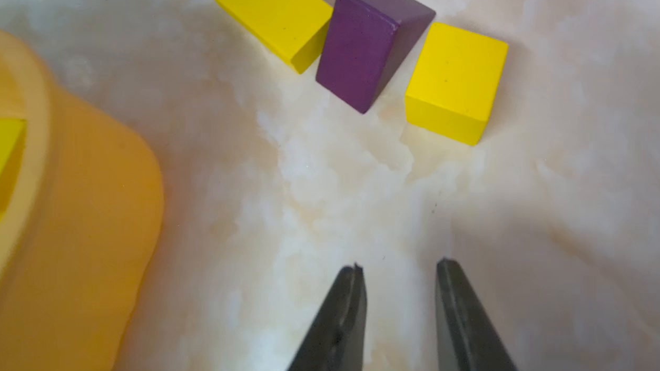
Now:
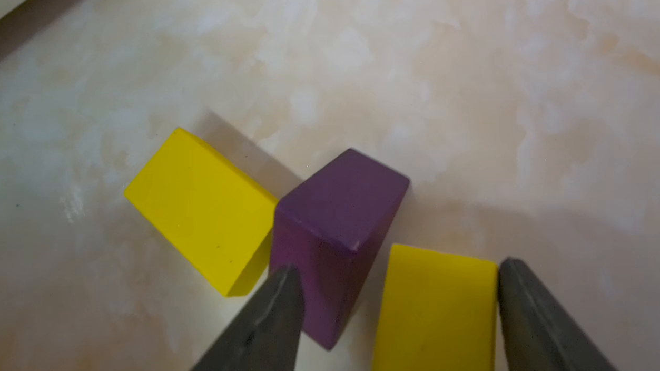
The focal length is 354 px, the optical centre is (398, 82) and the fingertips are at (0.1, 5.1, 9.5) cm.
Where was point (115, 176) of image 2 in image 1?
out of view
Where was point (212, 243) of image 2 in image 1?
[280, 26]
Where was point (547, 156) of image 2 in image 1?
[546, 8]
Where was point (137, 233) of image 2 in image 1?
[209, 27]
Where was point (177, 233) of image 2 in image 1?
[251, 18]
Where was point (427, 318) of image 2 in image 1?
[450, 66]
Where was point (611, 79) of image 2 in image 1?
out of view
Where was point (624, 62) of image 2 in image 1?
out of view
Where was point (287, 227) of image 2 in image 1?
[346, 7]
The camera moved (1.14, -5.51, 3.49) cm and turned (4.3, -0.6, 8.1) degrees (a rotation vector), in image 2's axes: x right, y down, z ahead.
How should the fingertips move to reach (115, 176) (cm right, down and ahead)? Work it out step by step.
In image 1: out of view, so can't triangulate
Depth by eye ≈ 15.5 cm
Right of the camera ≈ -12.4 cm
Down from the camera ≈ 3.8 cm
From the fingertips = (right, down, depth) - fingertips = (-12.4, 3.8, 15.5) - (0.1, 5.1, 9.5) = (-12.5, -1.3, 6.0) cm
Would closing now pinch that exact spot? no
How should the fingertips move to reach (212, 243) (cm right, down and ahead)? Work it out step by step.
In image 1: (280, 26)
Lens distortion: small, but non-square pixels can throw off triangulation
Depth by eye ≈ 12.1 cm
Right of the camera ≈ -6.4 cm
Down from the camera ≈ 5.1 cm
From the fingertips = (right, down, depth) - fingertips = (-6.4, 5.1, 12.1) - (0.1, 5.1, 9.5) = (-6.5, 0.0, 2.6) cm
Would closing now pinch that exact spot? no
